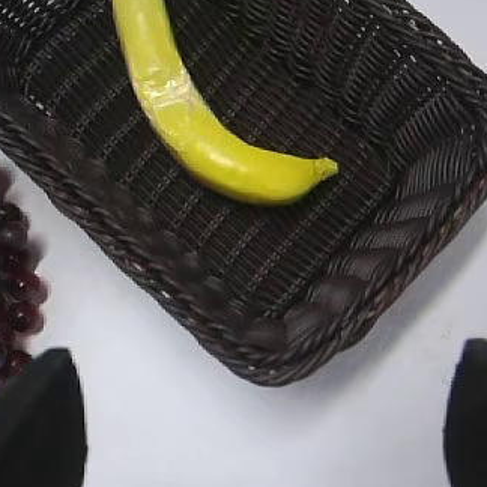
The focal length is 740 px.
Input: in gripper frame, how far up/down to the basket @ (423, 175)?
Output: Down by 5.3 centimeters.
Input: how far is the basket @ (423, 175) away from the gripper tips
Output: 29.3 centimeters.
